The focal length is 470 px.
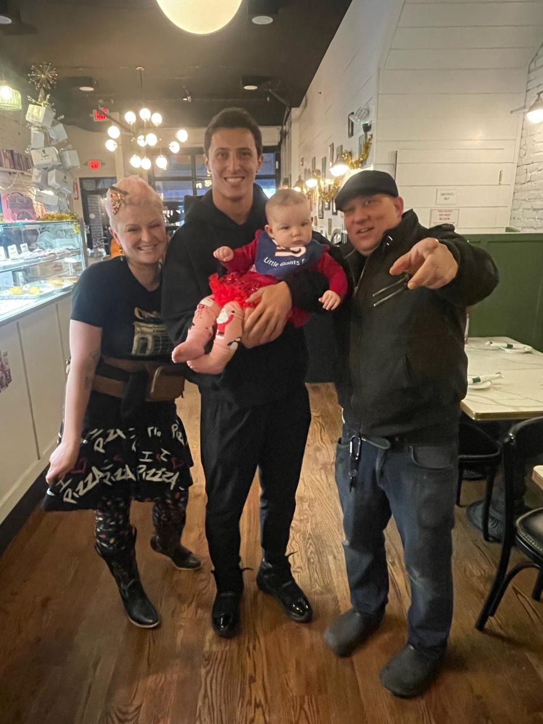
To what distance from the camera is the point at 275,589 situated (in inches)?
72.6

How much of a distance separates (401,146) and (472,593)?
300 centimetres

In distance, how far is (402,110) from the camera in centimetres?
346

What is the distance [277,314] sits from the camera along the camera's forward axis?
4.04 feet

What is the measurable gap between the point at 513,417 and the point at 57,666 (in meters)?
1.85

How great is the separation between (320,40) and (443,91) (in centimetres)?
242

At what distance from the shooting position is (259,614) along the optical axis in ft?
5.92

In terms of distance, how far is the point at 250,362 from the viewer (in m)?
1.41

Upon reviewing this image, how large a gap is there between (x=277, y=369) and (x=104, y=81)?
6.81m

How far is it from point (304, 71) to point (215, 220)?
5919mm

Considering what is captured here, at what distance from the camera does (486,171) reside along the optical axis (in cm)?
353

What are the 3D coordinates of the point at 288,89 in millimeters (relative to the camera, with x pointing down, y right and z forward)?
(-4040, 248, 7035)

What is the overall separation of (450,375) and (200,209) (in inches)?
33.4

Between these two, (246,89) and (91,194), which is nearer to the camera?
(246,89)

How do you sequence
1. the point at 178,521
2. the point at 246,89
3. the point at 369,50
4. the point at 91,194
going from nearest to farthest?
the point at 178,521, the point at 369,50, the point at 246,89, the point at 91,194

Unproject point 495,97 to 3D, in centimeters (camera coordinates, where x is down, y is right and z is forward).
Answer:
(-189, 160, 338)

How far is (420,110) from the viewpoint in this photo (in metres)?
3.45

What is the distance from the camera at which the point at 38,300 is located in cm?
282

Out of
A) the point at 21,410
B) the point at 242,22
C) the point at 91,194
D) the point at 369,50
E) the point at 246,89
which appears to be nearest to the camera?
the point at 21,410

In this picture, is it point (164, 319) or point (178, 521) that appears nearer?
point (164, 319)

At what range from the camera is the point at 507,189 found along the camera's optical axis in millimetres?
3555

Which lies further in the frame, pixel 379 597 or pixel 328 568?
pixel 328 568

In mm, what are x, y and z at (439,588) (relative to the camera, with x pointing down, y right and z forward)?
(664, 493, 1390)
